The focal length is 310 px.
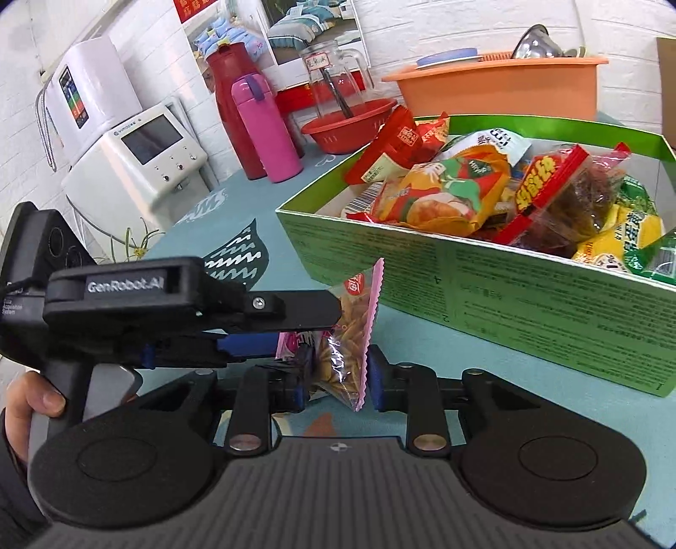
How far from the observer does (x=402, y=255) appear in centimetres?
15.9

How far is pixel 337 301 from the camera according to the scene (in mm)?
135

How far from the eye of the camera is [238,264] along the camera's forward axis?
1.089 feet

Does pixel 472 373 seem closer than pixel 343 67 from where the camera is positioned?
Yes

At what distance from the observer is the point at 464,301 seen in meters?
0.150

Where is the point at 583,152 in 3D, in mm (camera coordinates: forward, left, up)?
(96, -103, 51)

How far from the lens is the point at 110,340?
11.2cm

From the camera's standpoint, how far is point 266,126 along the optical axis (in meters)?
0.459

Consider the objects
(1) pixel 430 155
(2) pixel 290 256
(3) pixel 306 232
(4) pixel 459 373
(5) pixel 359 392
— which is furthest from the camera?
(2) pixel 290 256

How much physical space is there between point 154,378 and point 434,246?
25.0 centimetres

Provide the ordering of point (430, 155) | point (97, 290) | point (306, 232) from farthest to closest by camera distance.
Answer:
point (430, 155) > point (306, 232) > point (97, 290)

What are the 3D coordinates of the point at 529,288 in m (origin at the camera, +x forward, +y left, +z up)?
(0.115, -0.079, -0.006)

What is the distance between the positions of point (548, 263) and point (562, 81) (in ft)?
1.045

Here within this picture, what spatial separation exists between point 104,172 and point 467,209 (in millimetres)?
795

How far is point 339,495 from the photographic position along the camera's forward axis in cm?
4.3

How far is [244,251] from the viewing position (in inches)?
13.83

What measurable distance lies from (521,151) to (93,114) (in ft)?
2.751

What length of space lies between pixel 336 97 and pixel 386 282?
18.25 inches

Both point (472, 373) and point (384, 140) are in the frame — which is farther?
point (384, 140)

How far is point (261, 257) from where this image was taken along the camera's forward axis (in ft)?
1.066

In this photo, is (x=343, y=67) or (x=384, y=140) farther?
(x=343, y=67)

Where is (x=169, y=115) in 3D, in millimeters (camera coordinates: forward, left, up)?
(657, 446, 414)

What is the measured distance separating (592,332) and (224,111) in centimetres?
64.8
